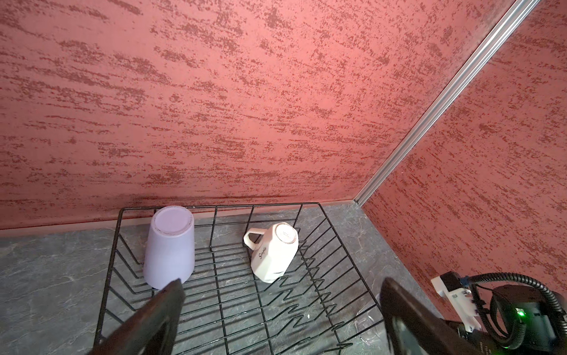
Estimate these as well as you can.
> If the upturned lavender tumbler had been mistakenly moved to exactly where the upturned white faceted mug is, which way would it need to go back in the image, left or right?
Left.
> Would cropping away the right half of this picture keep the upturned lavender tumbler in view?
Yes.
